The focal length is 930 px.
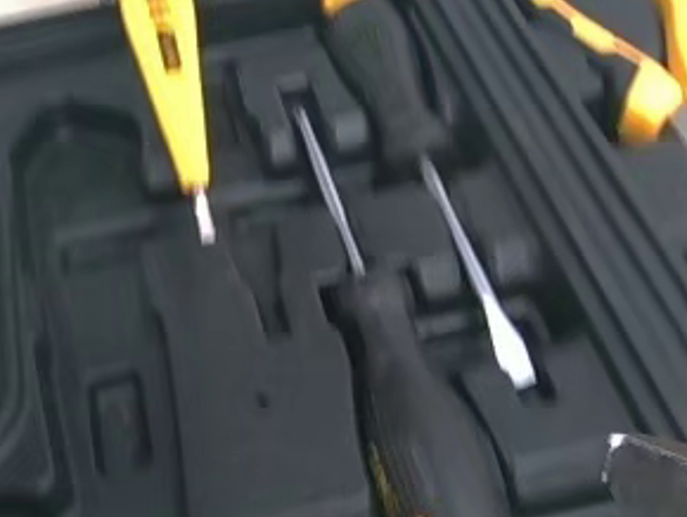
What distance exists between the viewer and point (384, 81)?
280mm

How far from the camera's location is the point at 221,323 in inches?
8.90

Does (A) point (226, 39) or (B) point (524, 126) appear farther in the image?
(A) point (226, 39)

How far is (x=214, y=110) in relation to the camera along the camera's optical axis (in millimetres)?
289

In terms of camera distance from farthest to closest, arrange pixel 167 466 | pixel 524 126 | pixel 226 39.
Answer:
pixel 226 39 → pixel 524 126 → pixel 167 466

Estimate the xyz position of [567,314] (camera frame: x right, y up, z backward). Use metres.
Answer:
(0.052, -0.014, -0.229)

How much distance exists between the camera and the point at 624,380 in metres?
0.21

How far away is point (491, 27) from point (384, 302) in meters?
0.11

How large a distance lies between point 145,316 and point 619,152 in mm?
132

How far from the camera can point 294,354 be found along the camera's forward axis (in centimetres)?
21.9

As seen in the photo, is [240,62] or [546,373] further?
[240,62]

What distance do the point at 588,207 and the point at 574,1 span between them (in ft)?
0.29

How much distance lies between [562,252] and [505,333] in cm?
2.6

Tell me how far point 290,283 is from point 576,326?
6.9 cm

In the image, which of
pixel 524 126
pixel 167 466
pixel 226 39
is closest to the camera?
pixel 167 466

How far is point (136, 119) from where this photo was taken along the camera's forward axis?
0.920ft

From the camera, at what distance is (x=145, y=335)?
233 millimetres

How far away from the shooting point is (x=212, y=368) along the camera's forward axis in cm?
21.6

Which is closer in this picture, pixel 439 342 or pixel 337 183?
pixel 439 342

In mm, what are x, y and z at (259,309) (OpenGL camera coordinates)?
(-22, -13, -233)

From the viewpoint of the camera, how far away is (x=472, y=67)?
0.28 meters

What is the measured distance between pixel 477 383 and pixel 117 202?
4.60 inches

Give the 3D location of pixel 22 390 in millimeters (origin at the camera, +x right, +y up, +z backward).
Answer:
(-76, -30, -210)
